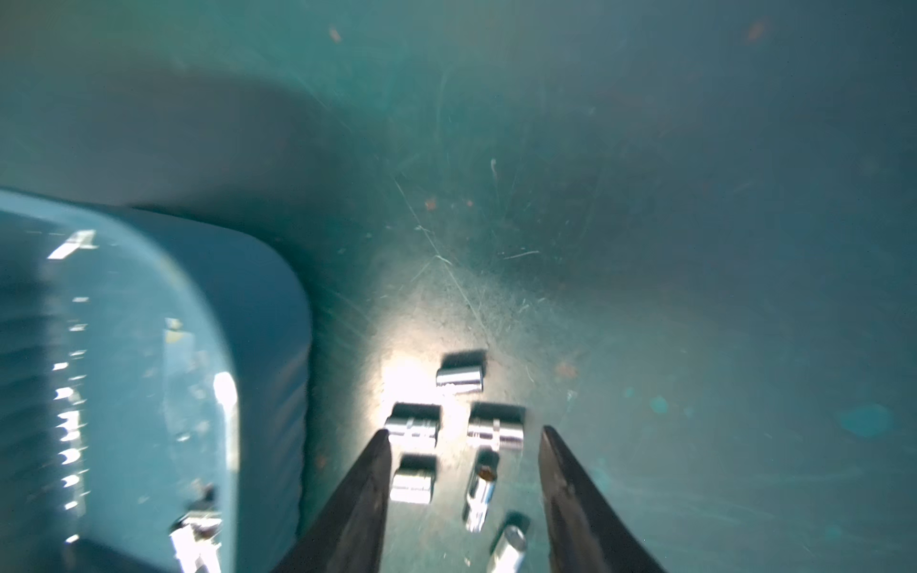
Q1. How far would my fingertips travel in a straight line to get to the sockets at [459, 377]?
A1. 5.4 centimeters

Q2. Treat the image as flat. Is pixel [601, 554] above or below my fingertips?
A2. below

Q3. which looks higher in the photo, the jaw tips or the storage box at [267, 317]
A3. the storage box at [267, 317]

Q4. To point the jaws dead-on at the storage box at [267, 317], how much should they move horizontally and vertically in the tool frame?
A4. left: 6.9 centimeters and up: 2.4 centimeters

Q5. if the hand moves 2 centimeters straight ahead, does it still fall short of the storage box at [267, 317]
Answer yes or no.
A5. yes

